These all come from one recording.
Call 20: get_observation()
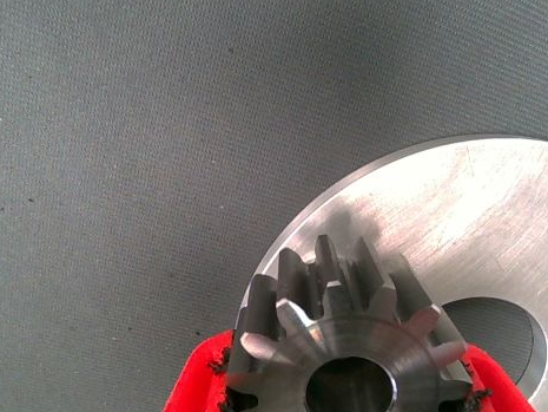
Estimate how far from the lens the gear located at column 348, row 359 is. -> About 79 millimeters.
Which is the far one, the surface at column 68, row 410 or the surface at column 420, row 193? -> The surface at column 68, row 410.
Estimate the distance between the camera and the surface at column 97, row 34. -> About 108 millimeters.
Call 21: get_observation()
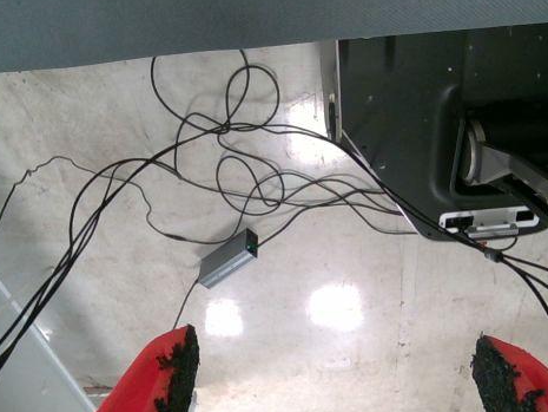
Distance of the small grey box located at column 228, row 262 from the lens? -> About 1341 millimeters.
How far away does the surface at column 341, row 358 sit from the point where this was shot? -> About 1800 millimeters.
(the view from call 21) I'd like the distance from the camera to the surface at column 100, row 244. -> About 1429 millimeters.
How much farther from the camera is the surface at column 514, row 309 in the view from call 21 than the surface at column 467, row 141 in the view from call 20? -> 1501 millimeters.
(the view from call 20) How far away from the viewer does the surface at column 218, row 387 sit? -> About 78 millimeters.
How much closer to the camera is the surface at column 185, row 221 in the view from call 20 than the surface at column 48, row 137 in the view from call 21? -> 1085 millimeters.
